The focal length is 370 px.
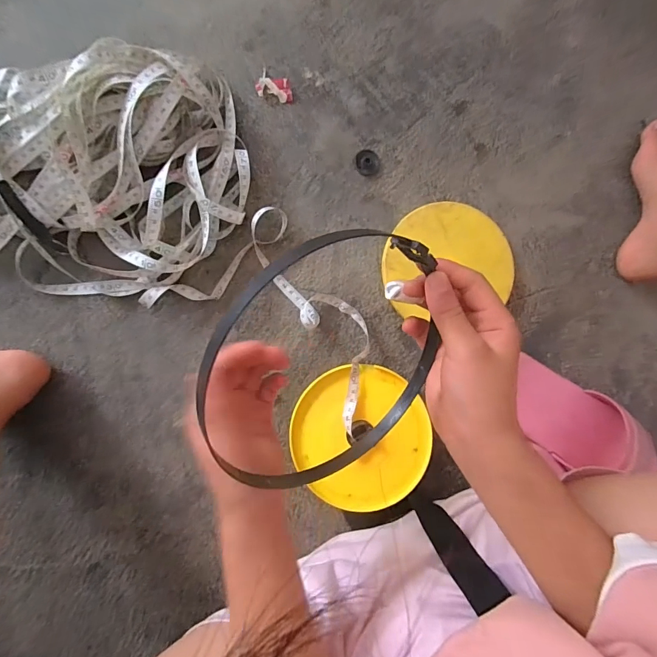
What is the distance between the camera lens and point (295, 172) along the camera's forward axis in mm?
410

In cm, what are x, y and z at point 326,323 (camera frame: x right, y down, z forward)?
(-0.2, -0.6, 41.6)

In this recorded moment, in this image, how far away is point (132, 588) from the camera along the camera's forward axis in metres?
0.401

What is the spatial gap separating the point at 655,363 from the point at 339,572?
428 mm

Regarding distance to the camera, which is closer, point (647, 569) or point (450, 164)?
point (647, 569)

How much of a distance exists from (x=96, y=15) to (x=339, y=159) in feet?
0.972

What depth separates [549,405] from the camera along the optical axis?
41.2 cm

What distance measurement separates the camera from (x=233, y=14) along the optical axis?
40.6 cm

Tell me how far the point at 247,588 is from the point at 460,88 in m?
0.518

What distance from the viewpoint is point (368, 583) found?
320mm

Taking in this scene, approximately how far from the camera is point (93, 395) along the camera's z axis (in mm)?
397

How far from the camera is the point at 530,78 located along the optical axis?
1.432ft

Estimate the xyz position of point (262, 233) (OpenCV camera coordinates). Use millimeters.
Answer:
(-72, -105, 404)

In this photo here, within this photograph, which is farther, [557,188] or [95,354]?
[557,188]

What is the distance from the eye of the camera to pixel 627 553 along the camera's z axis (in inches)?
7.80

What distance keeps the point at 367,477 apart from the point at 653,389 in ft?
1.164

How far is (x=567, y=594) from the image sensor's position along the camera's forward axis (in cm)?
21.2

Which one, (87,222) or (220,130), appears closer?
(87,222)

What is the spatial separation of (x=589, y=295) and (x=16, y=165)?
0.607 meters

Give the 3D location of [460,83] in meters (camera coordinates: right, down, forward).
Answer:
(0.154, -0.285, 0.425)

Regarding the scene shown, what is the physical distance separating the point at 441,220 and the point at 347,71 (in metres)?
0.201

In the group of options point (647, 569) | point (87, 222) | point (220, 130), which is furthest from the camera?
point (220, 130)

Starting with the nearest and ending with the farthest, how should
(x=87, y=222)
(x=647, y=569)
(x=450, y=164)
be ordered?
(x=647, y=569) < (x=87, y=222) < (x=450, y=164)
